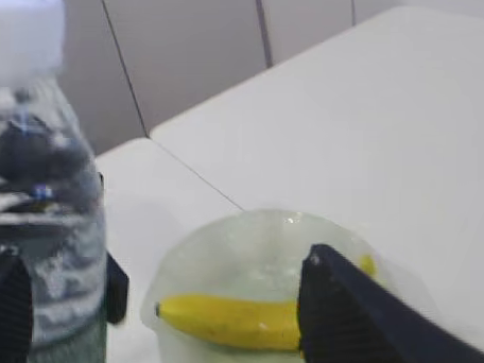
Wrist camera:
TCP approach distance the banana located at (x=224, y=321) - 10.2 inches
the banana located at (x=224, y=321) sideways distance from gripper - right 2.3 inches
wrist-cam vertical offset from the gripper axis to the banana located at (x=224, y=321) - down 10.1 inches
